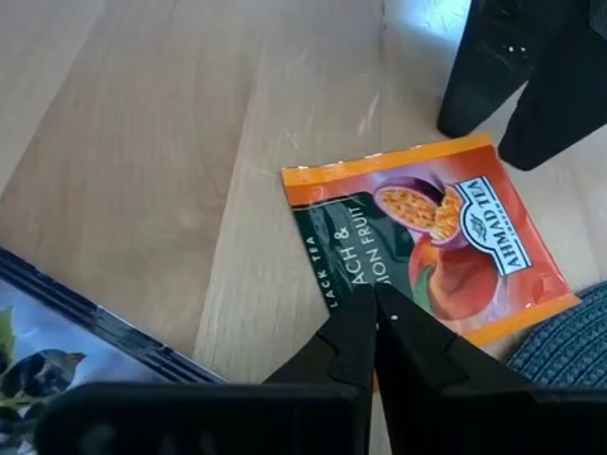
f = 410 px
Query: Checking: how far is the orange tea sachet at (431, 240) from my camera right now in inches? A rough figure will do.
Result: The camera is 5 inches from the orange tea sachet at (431, 240).
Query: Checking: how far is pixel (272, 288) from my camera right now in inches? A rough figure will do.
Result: The camera is 4 inches from pixel (272, 288).
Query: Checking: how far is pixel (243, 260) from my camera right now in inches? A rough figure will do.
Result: The camera is 4 inches from pixel (243, 260).
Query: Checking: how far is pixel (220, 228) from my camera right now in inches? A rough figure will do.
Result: The camera is 4 inches from pixel (220, 228).
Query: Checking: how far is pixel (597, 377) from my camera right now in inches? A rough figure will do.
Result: The camera is 5 inches from pixel (597, 377).
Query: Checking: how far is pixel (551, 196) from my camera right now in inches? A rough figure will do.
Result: The camera is 6 inches from pixel (551, 196).
